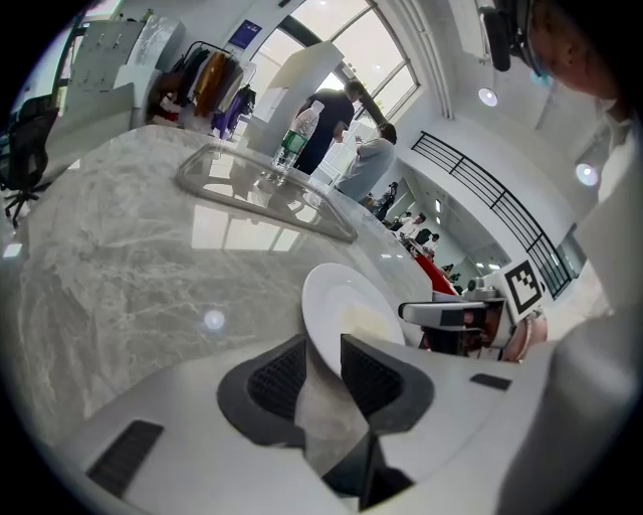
the spot at pixel [354, 282]/the bottle farther from lens:
the bottle
camera range to the spot at pixel [289, 253]:
181 mm
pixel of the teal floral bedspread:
no teal floral bedspread visible
